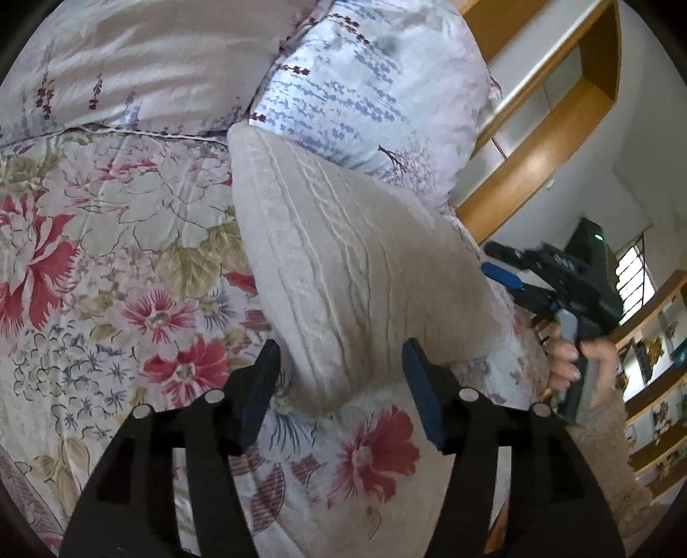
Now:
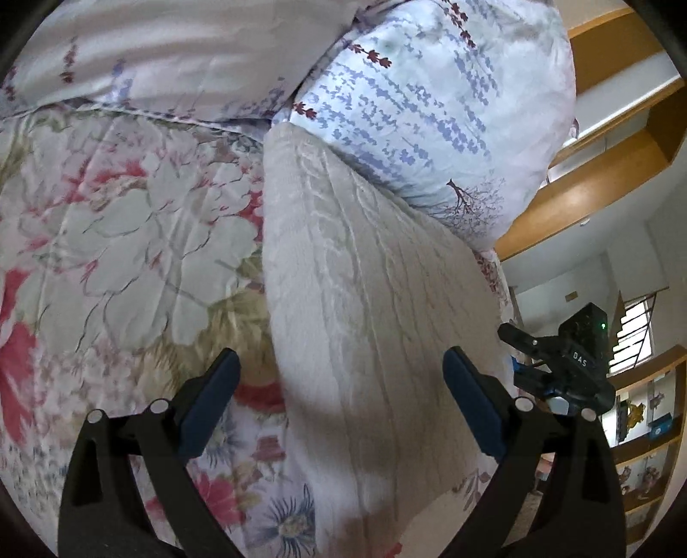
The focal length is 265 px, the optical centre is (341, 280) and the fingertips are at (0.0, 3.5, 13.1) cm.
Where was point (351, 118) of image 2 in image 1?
[290, 114]
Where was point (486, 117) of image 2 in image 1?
[394, 91]
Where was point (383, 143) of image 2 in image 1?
[316, 126]
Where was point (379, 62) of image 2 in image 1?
[302, 73]
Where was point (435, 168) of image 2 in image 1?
[363, 139]
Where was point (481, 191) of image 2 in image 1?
[410, 150]
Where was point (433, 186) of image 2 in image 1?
[366, 153]
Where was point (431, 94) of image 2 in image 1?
[344, 85]
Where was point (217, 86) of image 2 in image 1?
[197, 107]
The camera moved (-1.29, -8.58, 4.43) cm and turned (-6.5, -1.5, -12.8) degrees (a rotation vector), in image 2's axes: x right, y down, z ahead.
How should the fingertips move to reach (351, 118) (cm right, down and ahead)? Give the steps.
Same point in image 1: (290, 114)
Lens distortion: too large to triangulate
Depth ~ 16.8 cm
Right of the camera ~ 0.7 cm
Down from the camera ~ -11.9 cm
From the fingertips = (right, down, depth) - fingertips = (0.7, -11.9, 16.8) - (0.0, 3.5, 13.1) = (0.7, -15.4, 3.7) cm
If I closed now, would that point be between the fingertips? no
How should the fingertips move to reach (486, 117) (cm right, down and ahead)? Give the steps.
Same point in image 1: (394, 91)
Lens distortion: too large to triangulate
Depth ~ 18.8 cm
Right of the camera ~ 13.8 cm
Down from the camera ~ -15.6 cm
From the fingertips = (right, down, depth) - fingertips = (13.8, -15.6, 18.8) - (0.0, 3.5, 13.1) = (13.8, -19.1, 5.7) cm
If I closed now, would that point be between the fingertips? no
